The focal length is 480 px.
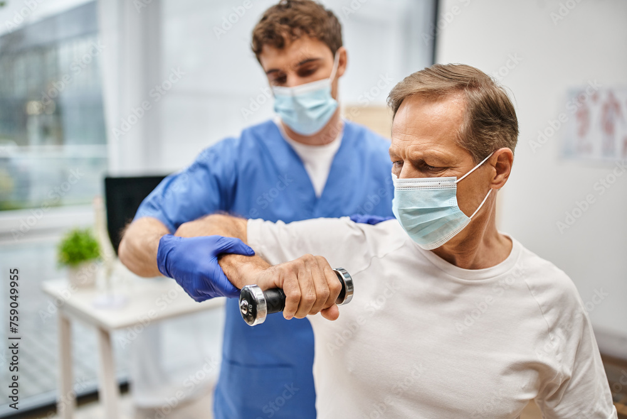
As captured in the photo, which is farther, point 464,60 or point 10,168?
point 464,60

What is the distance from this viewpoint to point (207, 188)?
1380mm

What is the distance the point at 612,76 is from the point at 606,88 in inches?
3.1

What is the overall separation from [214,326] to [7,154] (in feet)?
5.24

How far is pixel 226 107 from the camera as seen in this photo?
2986 mm

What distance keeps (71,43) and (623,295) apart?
3.48 metres

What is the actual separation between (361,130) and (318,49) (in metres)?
0.30

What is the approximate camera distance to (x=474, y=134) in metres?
0.94

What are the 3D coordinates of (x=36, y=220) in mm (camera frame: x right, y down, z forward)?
(-1475, 60, 2576)

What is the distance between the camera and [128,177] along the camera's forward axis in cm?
237

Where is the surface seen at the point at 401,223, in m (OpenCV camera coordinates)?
(0.18, 0.03, 1.00)

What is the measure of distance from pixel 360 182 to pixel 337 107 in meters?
0.25

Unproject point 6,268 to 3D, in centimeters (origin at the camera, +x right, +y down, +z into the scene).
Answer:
(-160, 31, 253)

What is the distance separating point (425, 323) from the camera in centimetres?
101

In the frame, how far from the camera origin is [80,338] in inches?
122

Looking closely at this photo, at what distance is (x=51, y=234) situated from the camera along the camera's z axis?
2654 mm

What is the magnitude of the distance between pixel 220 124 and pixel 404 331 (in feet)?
7.40

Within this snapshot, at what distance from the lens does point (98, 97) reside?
2674 mm

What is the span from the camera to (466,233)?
1.04 m

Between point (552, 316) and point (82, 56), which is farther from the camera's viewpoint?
point (82, 56)

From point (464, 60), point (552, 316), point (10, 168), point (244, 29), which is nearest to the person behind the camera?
point (552, 316)

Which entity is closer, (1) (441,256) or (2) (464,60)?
(1) (441,256)

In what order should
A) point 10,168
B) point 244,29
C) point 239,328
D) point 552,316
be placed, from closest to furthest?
point 552,316
point 239,328
point 10,168
point 244,29
